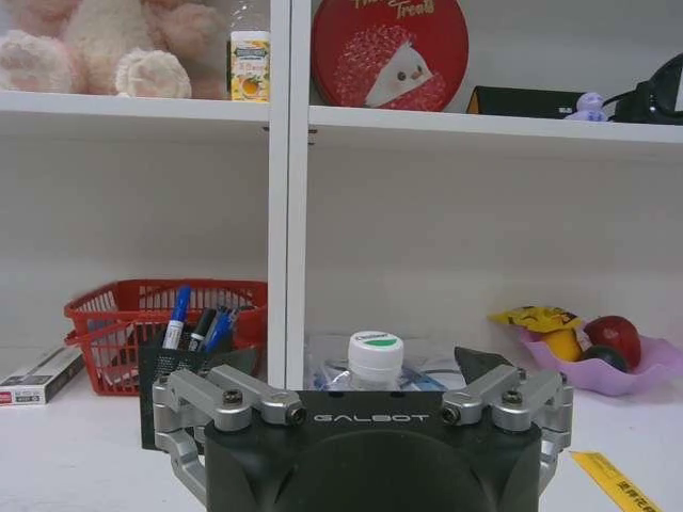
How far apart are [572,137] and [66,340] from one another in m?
0.609

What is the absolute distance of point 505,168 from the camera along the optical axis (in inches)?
26.48

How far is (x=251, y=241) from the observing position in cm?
65.9

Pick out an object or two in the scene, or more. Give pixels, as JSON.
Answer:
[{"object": "small clear bottle", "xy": [374, 357]}]

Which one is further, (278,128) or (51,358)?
(51,358)

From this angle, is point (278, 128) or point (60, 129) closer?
point (278, 128)

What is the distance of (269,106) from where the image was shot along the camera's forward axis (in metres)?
0.405

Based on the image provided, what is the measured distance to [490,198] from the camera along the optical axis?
680 millimetres

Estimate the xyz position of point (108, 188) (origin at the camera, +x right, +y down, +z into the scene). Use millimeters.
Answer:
(-344, -108, 627)

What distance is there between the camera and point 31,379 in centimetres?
51.0

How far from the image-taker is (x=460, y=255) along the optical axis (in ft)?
2.277

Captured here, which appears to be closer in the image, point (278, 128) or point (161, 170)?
point (278, 128)

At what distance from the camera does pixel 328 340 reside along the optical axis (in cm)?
66.4

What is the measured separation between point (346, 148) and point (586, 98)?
319mm

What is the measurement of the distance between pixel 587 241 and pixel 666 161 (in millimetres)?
163

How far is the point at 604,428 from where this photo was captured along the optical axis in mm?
486

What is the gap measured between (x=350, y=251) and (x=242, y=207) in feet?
0.602

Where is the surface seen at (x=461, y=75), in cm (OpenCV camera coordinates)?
(17.2, -25.4, 57.0)
